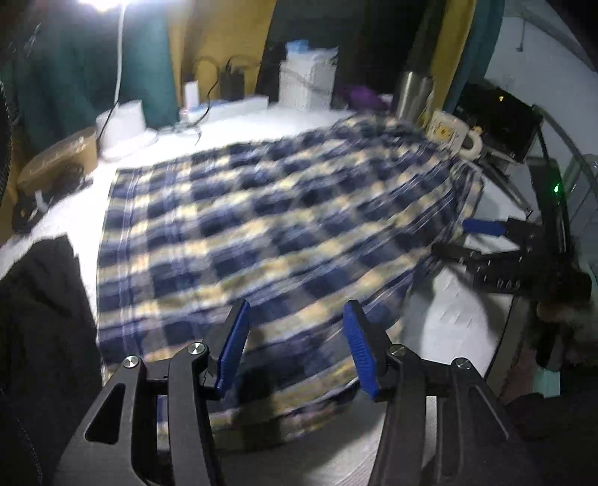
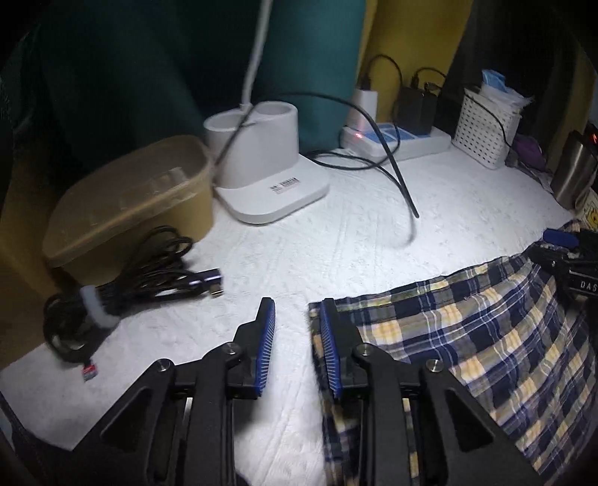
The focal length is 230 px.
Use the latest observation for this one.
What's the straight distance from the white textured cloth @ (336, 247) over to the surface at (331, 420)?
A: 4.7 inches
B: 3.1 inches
A
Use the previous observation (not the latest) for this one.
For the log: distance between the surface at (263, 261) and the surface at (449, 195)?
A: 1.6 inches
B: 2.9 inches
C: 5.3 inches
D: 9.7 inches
D
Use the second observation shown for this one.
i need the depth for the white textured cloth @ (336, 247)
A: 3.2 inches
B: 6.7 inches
B
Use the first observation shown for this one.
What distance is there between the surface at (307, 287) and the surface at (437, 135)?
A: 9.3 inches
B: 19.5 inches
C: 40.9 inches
B
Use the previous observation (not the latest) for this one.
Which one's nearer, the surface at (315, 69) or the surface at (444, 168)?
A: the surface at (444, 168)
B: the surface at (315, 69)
A
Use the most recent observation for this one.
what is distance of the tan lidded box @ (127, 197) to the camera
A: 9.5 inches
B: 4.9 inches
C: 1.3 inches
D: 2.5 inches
B
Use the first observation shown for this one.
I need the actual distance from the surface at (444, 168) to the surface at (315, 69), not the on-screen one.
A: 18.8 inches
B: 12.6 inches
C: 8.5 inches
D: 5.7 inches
B
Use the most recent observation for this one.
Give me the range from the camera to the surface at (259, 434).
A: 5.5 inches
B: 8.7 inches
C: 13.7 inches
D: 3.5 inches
D
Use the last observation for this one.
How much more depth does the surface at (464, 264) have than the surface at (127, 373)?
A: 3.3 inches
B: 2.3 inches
B
